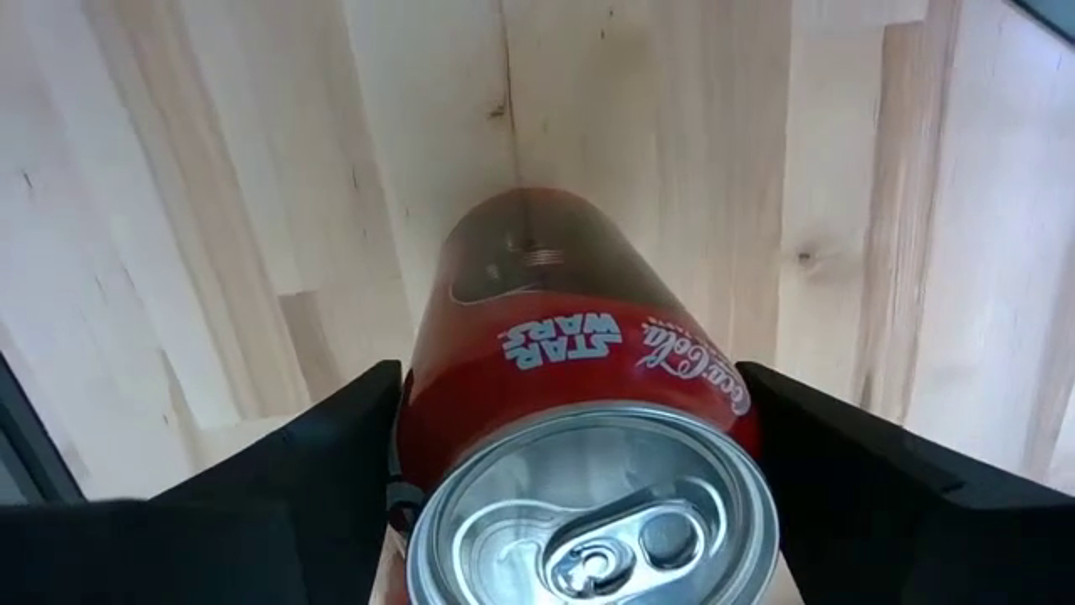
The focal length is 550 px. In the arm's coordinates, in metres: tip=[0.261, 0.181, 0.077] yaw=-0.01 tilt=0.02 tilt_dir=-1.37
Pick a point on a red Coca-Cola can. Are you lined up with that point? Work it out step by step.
Red Coca-Cola can: at (571, 320)
Spot straight below the gripper: (587, 389)
Error right in the picture ≈ -0.005 m
Error up in the picture ≈ 0.024 m
Picture right, in the arm's axes = (cos(yaw), sin(yaw)) = (cos(-0.01), sin(-0.01)) = (1.000, -0.010)
Picture up, in the arm's axes = (-sin(yaw), cos(yaw)) = (0.010, 1.000)
Move = error right × picture right + error up × picture up = -0.005 × (1.000, -0.010) + 0.024 × (0.010, 1.000) = (-0.005, 0.024) m
Target = tip + move = (0.261, 0.181) + (-0.005, 0.024) = (0.256, 0.205) m
Distance to move = √((-0.005)² + 0.024²) = 0.025 m
Lined up (within 0.02 m)? 0.025 ≥ 0.02, so no
